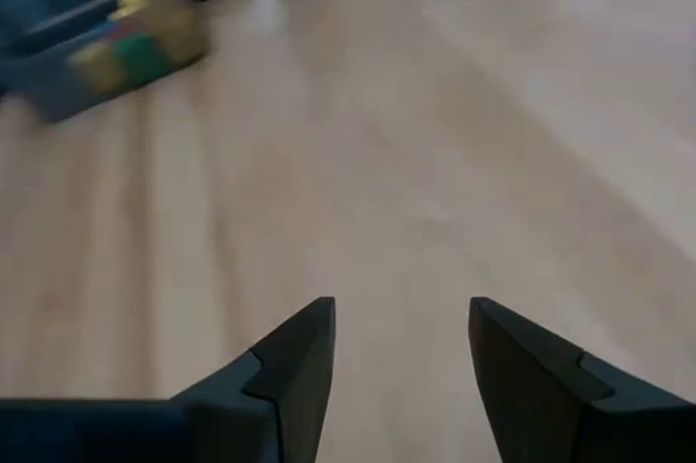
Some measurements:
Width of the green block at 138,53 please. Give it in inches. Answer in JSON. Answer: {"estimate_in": 1.3}
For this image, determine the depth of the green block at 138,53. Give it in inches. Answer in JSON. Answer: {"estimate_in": 14.9}
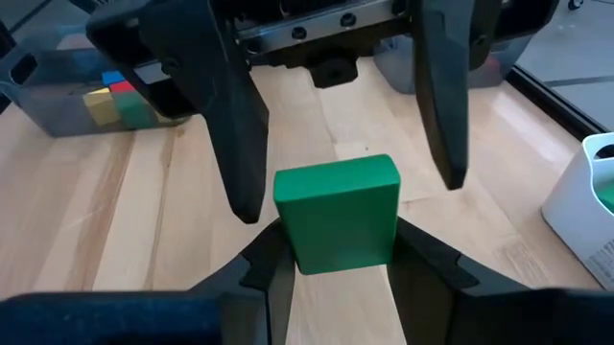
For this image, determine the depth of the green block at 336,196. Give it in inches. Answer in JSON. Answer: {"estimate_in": 3.0}
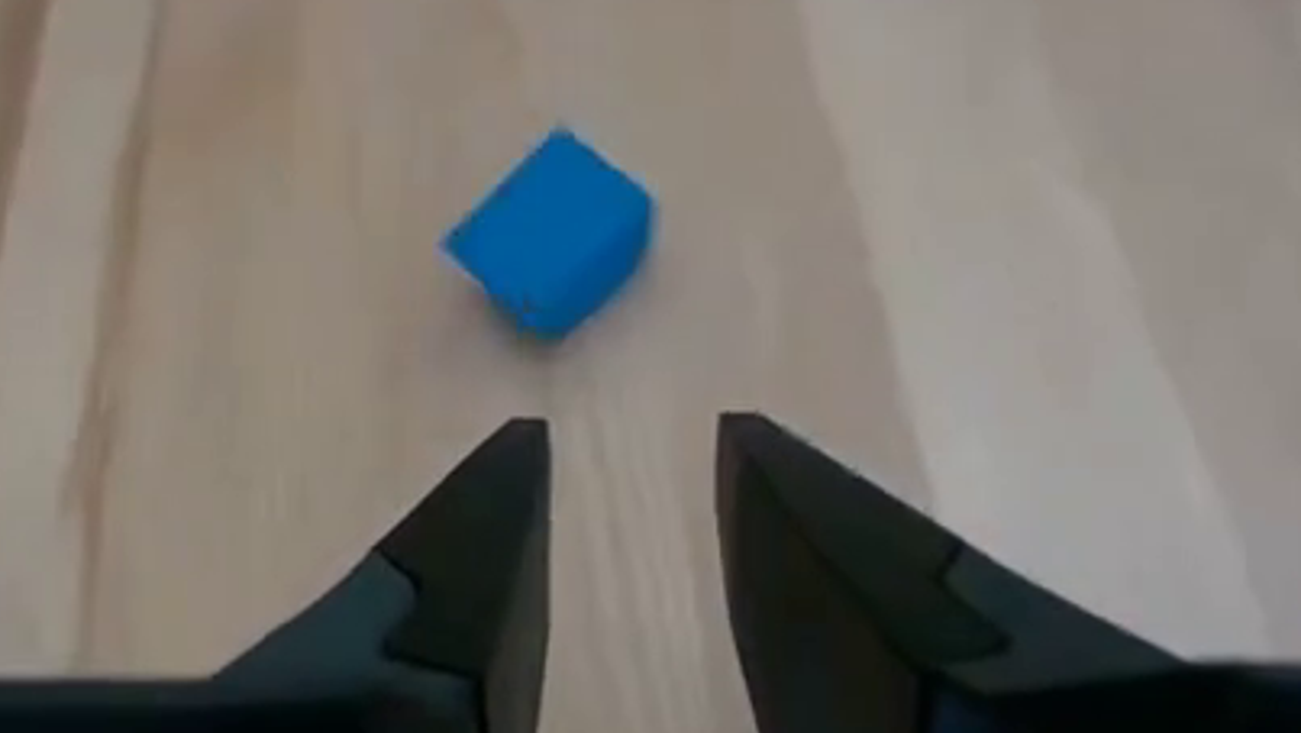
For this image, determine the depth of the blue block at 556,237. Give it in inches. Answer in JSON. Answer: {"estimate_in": 8.8}
